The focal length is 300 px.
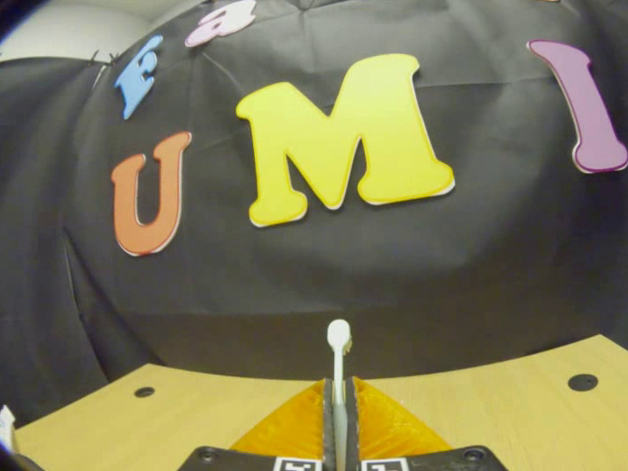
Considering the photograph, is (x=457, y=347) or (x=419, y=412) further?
(x=457, y=347)

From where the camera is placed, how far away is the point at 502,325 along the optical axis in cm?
37.5

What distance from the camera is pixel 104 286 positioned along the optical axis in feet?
2.16

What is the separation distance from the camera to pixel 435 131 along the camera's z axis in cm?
39.5

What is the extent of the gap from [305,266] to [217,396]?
0.36 m

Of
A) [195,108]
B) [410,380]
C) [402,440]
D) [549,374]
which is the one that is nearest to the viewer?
[402,440]

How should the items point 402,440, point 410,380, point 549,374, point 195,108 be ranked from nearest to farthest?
point 402,440 → point 549,374 → point 410,380 → point 195,108

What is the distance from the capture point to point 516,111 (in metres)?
0.33

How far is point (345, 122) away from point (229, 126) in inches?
9.59

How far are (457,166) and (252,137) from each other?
364mm

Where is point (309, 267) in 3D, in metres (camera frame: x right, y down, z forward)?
(-0.008, 0.059, 0.464)

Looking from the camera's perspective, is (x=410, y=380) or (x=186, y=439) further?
(x=410, y=380)

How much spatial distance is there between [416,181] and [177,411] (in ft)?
2.09

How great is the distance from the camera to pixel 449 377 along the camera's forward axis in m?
0.41

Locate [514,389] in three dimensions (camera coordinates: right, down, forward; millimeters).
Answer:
(307, 270, 306)

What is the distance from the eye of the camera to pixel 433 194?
39.8 centimetres

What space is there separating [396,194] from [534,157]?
23.4 cm

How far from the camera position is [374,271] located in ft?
1.41

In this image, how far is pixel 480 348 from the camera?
393 millimetres

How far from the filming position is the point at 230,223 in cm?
52.1

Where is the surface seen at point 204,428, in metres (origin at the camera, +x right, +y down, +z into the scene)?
(-0.199, 0.362, 0.360)

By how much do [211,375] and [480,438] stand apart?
1.883 feet
